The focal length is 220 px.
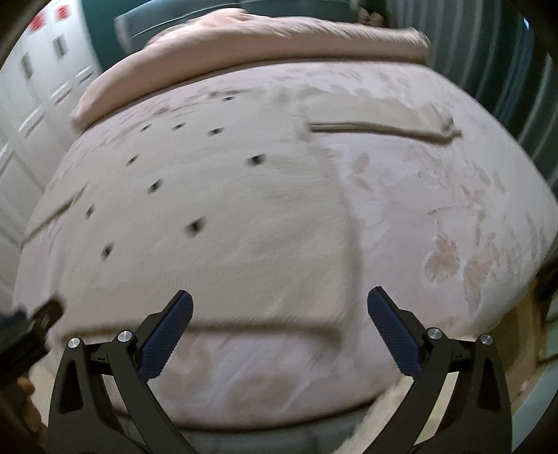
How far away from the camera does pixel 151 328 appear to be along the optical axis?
71 mm

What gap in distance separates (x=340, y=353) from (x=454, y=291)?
5.76 inches

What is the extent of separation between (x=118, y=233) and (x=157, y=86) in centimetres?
70.8

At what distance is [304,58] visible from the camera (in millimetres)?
641

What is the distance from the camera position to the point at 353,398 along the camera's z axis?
14.9 centimetres

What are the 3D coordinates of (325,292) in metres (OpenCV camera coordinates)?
(0.045, 0.061, 0.204)

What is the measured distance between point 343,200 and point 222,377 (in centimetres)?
23.8

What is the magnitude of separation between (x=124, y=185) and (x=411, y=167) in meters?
0.49

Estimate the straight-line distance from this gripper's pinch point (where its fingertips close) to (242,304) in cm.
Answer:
9.4

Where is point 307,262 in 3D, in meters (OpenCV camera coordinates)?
(0.028, 0.034, 0.222)

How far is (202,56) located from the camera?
0.57 meters

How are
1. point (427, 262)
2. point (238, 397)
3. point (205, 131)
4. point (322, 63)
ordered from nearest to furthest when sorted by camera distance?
point (238, 397) → point (427, 262) → point (205, 131) → point (322, 63)

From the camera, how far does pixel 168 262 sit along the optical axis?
0.770 ft

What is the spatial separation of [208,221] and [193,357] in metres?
0.16

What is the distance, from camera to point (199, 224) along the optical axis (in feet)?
0.84

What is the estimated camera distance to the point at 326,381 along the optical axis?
162mm

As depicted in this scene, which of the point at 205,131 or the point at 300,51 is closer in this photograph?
the point at 205,131

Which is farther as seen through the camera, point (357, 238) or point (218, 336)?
point (357, 238)

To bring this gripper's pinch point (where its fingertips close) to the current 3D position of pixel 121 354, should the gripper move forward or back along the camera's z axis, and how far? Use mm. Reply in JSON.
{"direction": "back", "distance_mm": 78}

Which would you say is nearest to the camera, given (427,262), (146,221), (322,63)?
(427,262)

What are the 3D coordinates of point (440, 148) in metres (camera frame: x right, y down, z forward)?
(0.300, -0.151, 0.297)

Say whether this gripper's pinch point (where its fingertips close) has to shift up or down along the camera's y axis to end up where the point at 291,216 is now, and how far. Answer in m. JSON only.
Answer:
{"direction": "up", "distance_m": 0.052}

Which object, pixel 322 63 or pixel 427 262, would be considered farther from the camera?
pixel 322 63

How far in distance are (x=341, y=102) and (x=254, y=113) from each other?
0.610ft

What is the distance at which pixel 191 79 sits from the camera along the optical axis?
61.3 centimetres

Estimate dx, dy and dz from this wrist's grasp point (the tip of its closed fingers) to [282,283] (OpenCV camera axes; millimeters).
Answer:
(1, 18, 85)

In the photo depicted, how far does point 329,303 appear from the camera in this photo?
0.648ft
